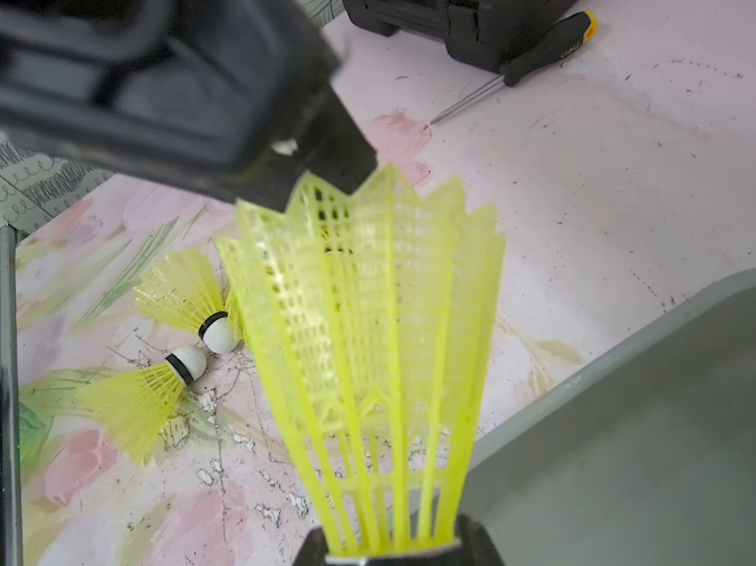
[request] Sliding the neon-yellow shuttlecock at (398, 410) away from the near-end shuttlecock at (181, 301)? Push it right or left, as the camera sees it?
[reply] Right
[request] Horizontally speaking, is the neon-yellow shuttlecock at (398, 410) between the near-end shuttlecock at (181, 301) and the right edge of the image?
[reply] Yes
